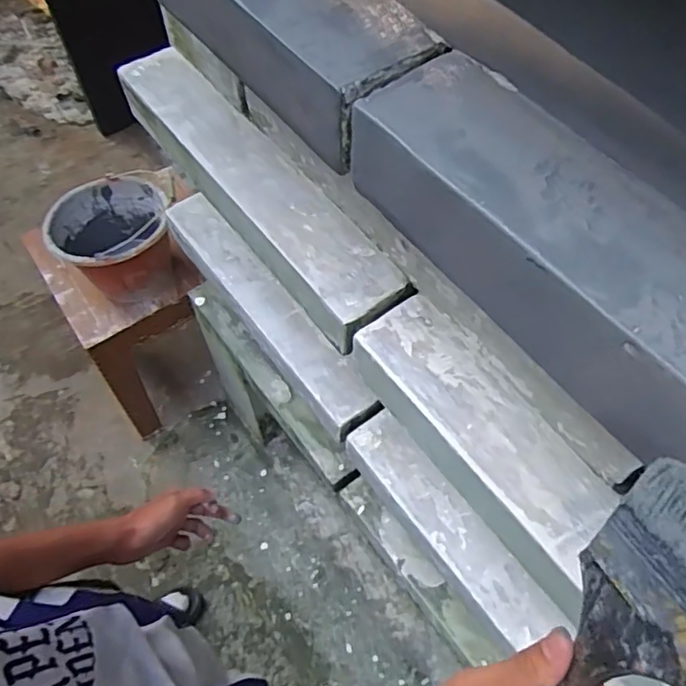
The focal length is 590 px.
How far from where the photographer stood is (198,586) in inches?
59.27

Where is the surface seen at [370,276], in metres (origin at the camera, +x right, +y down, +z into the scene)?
(0.030, -0.073, 0.642)

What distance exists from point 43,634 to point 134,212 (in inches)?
47.03

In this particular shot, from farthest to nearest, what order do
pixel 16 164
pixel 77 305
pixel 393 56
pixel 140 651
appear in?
pixel 16 164 > pixel 77 305 > pixel 140 651 > pixel 393 56

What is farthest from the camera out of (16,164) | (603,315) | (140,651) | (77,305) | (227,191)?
(16,164)

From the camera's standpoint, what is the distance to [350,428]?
0.866 metres

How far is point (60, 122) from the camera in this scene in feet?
8.078

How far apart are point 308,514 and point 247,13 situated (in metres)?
1.334

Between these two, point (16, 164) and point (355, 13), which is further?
point (16, 164)

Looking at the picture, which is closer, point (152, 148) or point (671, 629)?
point (671, 629)

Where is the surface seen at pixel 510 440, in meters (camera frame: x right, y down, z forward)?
(0.155, 0.090, 0.548)

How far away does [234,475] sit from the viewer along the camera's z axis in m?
1.619

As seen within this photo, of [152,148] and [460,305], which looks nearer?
[460,305]

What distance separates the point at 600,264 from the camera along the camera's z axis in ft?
0.983

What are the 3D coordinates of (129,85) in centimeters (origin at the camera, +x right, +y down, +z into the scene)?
(-29.0, -35.0, 80.2)

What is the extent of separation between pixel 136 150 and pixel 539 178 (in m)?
2.209

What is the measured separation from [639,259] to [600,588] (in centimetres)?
16.4

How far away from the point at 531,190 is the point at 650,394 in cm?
12.5

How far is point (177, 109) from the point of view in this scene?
2.534 ft

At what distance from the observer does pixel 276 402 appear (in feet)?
3.868

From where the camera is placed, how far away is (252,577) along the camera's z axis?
1.508 meters

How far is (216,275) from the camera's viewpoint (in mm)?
980

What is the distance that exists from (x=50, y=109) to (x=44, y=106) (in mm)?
39
